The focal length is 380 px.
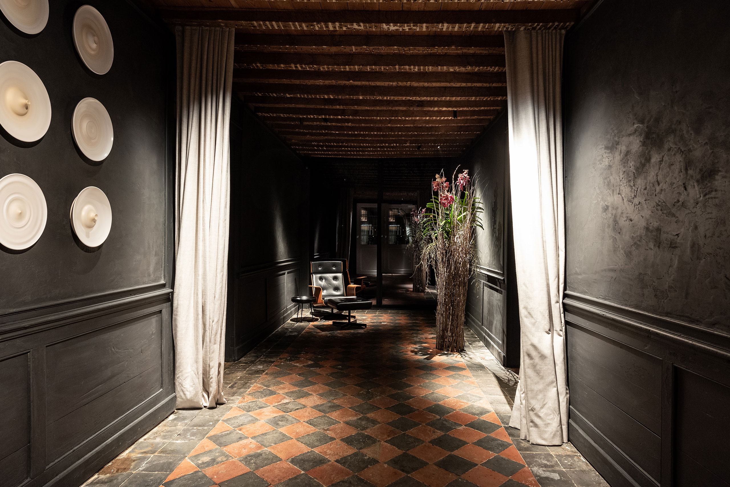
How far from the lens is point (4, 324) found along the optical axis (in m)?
1.68

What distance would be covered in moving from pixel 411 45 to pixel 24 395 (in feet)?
11.2

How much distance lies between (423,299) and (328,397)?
5.71m

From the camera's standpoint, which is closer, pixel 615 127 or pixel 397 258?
pixel 615 127

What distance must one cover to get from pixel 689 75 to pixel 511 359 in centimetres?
330

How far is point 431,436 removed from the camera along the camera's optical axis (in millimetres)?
2678

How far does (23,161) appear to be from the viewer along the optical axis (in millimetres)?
1773

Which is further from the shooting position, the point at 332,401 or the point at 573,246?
the point at 332,401

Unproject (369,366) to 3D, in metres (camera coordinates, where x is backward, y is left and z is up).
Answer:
(-4.23, -0.05, -1.37)

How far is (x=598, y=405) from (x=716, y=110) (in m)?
1.77

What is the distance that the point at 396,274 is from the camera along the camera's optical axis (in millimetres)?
13602

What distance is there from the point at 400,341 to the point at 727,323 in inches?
160

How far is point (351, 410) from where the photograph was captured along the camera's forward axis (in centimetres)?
309

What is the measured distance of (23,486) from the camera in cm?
177

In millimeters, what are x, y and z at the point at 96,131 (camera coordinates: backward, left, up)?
(-2244, 1594, 663)

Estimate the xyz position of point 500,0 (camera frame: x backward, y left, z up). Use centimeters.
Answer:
(-261, -93, 167)

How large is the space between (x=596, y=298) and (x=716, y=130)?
117cm

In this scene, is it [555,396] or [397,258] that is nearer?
[555,396]

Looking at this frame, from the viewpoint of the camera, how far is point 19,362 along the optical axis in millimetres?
1774

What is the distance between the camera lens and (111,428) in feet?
7.79

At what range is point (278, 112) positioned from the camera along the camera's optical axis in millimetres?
4926

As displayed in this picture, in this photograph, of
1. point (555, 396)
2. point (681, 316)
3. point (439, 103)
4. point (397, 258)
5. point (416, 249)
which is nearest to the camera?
point (681, 316)

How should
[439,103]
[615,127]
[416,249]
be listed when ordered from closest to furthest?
1. [615,127]
2. [439,103]
3. [416,249]
